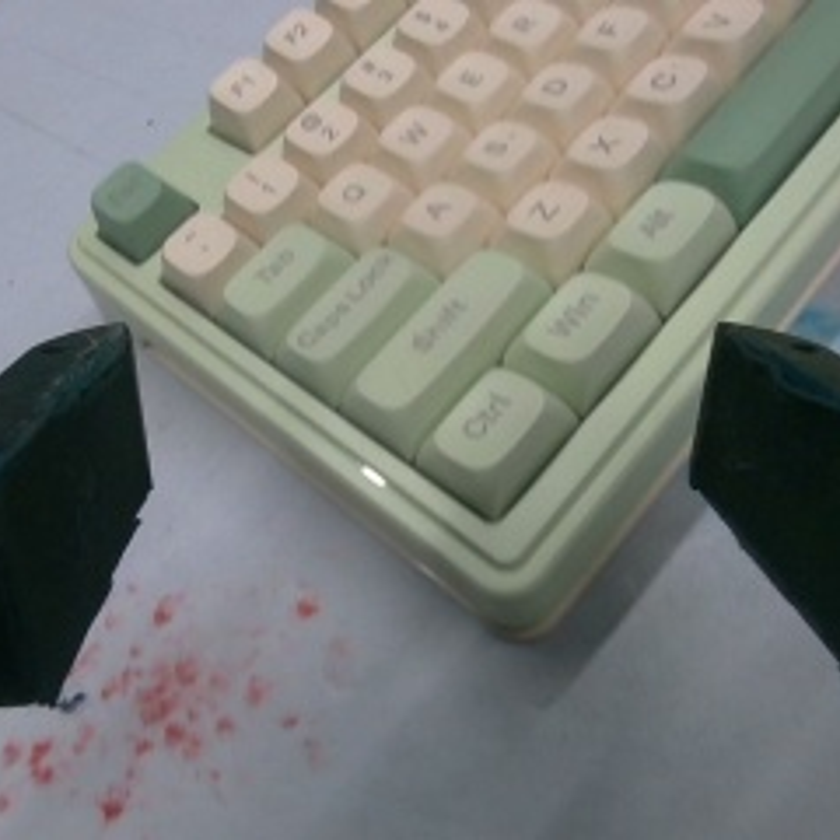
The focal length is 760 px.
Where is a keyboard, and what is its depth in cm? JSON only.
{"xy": [470, 201], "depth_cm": 14.6}
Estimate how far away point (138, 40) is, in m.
0.288
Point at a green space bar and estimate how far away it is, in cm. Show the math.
Pixel: (754, 138)
Edges: (761, 60), (831, 118)
Apparent size = sqrt((831 - 761)^2 + (118 - 60)^2) = 91 px
Physical size ≈ 1.7 cm
Distance = focal length * physical size / apparent size = 760 * 1.7 / 91 = 14.2 cm
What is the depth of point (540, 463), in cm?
12.3
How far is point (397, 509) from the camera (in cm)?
12.8
